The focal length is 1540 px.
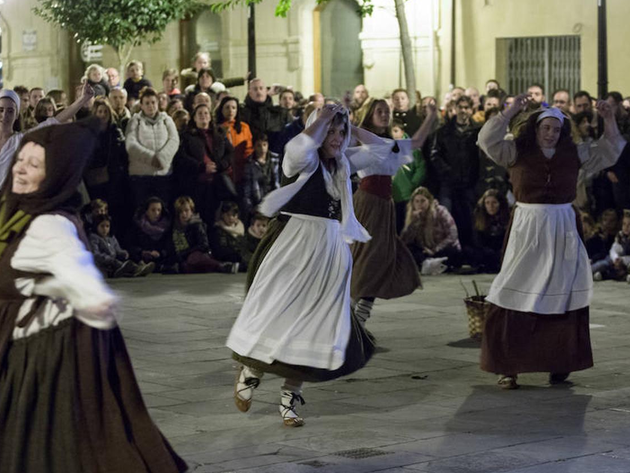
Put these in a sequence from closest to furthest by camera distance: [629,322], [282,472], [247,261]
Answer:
[282,472] < [629,322] < [247,261]

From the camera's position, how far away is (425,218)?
17030 mm

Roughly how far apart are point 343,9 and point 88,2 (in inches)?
195

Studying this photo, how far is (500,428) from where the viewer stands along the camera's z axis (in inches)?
344

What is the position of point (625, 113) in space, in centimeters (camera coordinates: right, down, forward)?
(368, -146, 1823)

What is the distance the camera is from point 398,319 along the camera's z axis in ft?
44.1

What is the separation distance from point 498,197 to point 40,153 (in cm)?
1152

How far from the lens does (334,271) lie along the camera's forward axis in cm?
888

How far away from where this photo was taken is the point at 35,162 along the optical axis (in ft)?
19.9

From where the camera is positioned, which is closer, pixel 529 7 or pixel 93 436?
pixel 93 436

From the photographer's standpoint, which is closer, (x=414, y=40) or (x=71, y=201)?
(x=71, y=201)

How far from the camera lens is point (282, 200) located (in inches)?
353

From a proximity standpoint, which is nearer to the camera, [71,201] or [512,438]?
[71,201]

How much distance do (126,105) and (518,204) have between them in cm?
868

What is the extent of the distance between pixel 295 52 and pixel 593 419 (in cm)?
2166

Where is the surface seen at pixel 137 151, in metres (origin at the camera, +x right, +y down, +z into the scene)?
(-1.98, -0.95, 17.18)

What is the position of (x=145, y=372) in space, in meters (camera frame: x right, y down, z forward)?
(-1.17, 0.94, 10.60)

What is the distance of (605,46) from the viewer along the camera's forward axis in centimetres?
2135

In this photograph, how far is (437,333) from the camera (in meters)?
12.6

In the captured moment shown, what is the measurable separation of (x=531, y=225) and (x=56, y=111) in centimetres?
715

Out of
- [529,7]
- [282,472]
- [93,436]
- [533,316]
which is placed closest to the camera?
[93,436]

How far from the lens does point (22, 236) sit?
6051 millimetres

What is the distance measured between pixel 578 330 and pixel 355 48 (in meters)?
20.2
